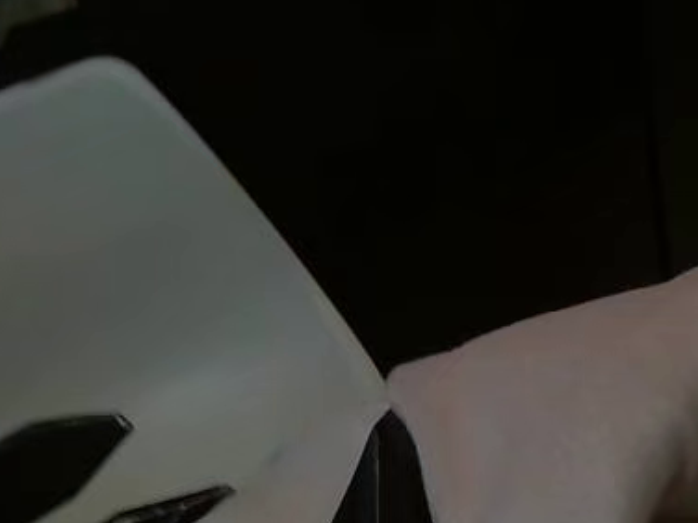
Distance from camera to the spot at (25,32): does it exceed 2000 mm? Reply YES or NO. NO
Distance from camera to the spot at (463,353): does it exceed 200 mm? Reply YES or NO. NO
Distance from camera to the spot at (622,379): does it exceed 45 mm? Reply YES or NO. YES
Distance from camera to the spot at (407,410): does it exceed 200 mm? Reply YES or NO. NO
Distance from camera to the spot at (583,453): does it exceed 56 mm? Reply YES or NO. YES
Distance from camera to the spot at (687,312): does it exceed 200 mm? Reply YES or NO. NO
